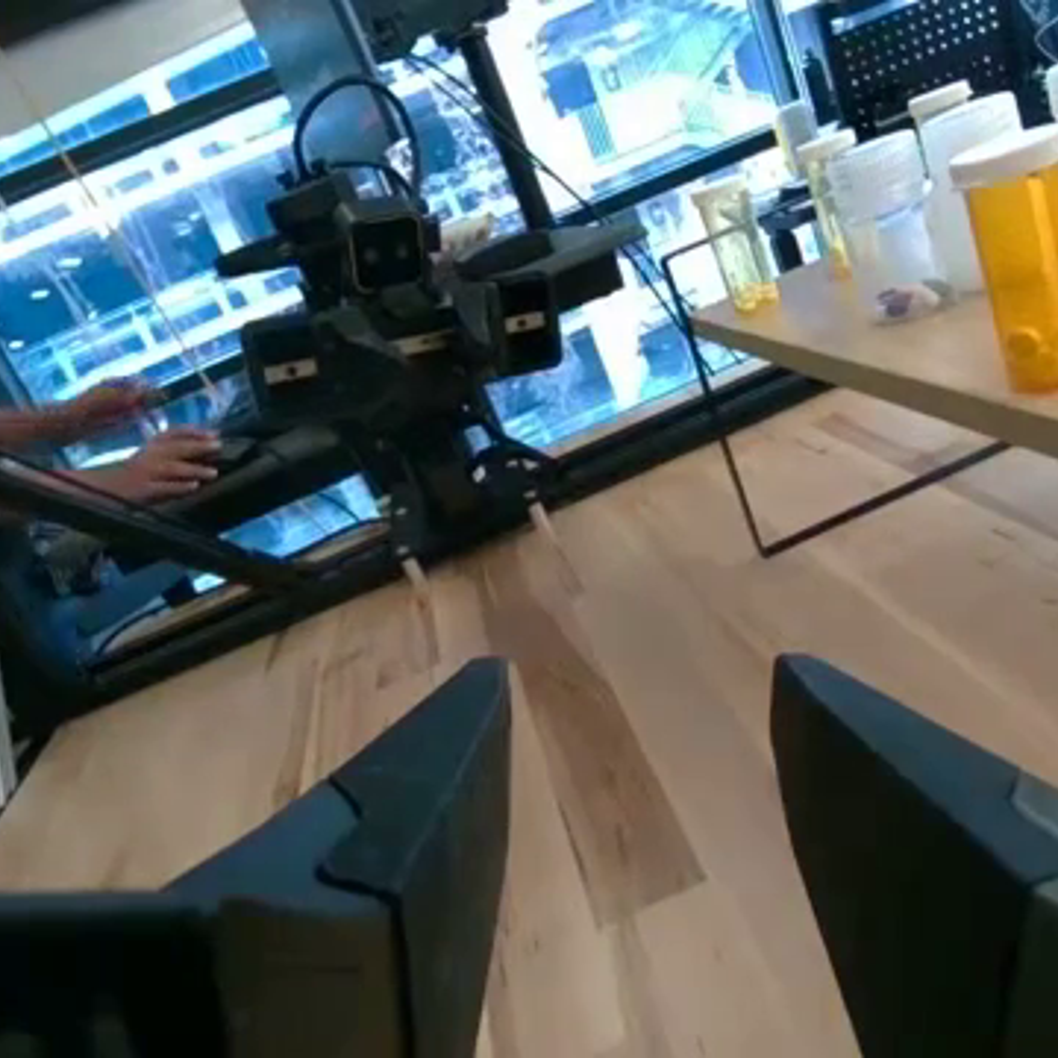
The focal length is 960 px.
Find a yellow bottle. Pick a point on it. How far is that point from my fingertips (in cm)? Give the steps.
Where the fingertips would meet: at (656, 693), depth ≈ 10.9 cm
Yellow bottle: at (1006, 174), depth ≈ 22.0 cm
Ahead = object depth - fingertip depth = 22.0 - 10.9 = 11.1 cm
Right of the fingertips ≈ 9.2 cm
Down from the fingertips ≈ -10.1 cm
Distance = √(ahead² + right² + down²) = √(11.1² + 9.2² + (-10.1)²) = 17.6 cm
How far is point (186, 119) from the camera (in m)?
3.376
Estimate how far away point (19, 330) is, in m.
3.479
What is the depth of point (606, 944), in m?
0.333
